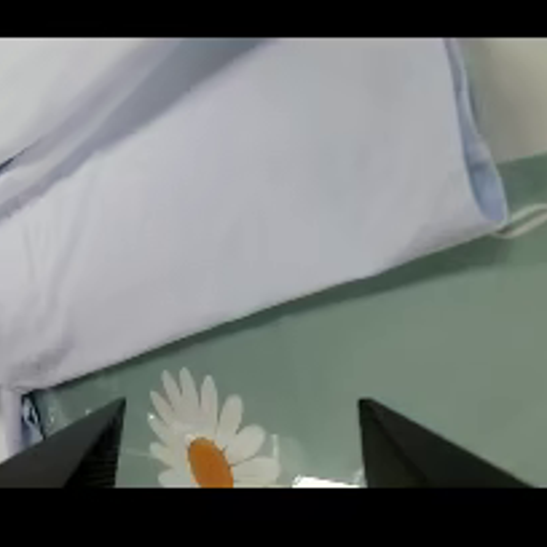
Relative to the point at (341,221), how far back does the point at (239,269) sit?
0.050 m
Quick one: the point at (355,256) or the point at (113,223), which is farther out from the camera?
the point at (113,223)
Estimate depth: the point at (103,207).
0.372 m
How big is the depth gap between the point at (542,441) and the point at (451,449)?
0.065 m
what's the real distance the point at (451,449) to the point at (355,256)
0.112 m
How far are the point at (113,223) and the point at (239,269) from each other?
0.106 m
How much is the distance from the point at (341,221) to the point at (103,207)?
0.178 m
